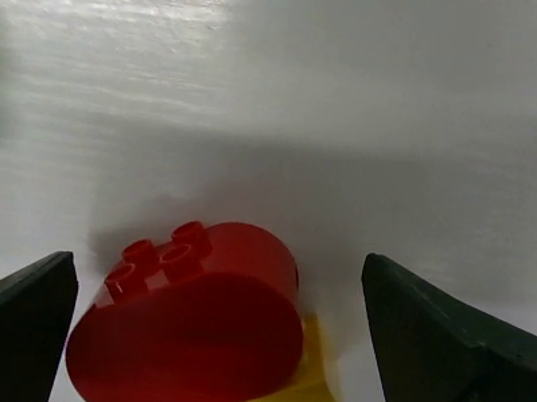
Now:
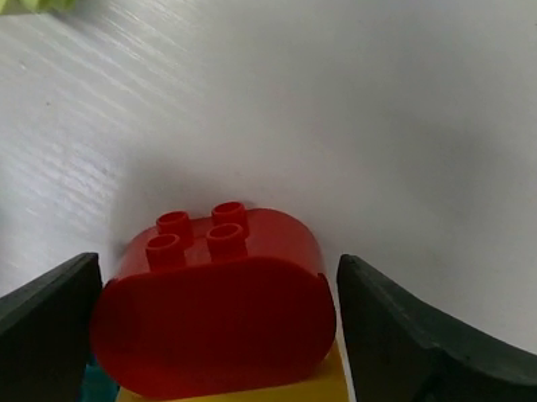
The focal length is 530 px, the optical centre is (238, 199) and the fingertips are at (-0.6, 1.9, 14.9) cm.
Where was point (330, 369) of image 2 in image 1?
[308, 375]
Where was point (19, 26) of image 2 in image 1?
out of view
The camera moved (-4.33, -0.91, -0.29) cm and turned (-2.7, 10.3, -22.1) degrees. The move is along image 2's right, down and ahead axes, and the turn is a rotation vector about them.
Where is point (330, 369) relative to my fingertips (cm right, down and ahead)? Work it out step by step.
Same point in image 1: (308, 375)
Lens distortion: small
Corrected for the turn = (308, 375) rotated by (2.7, -10.3, 22.1) degrees = (149, 344)
Disparity in x = 149 - 330 = -181 px
Pixels from centre = 149 - 238 = -89 px
Depth = (focal length * move right - pixels from centre * move ahead) / disparity = (530 * (-4.33) - (-89) * (-0.29)) / (-181) = (-2294.9 - 25.81) / (-181) = -2320.71 / (-181) = 12.8 cm
Right of the camera = (x - centre x) * depth / focal length = (330 - 238) * 12.8 / 530 = 2.2 cm
Down from the camera = (y - centre y) * depth / focal length = (369 - 199) * 12.8 / 530 = 4.1 cm
From the fingertips = (right, down, depth) - fingertips = (2.2, 4.1, 12.8) - (-0.6, 1.9, 14.9) = (2.8, 2.2, -2.1) cm
Between the fingers? maybe
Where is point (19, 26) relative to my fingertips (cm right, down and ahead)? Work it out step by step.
Same point in image 1: out of view, so can't triangulate
Depth ≈ 13.7 cm
Right of the camera = (x - centre x) * depth / focal length = (19 - 238) * 13.7 / 530 = -5.7 cm
Down from the camera = (y - centre y) * depth / focal length = (26 - 199) * 13.7 / 530 = -4.5 cm
From the fingertips = (right, down, depth) - fingertips = (-5.7, -4.5, 13.7) - (-0.6, 1.9, 14.9) = (-5.1, -6.4, -1.2) cm
Between the fingers? no
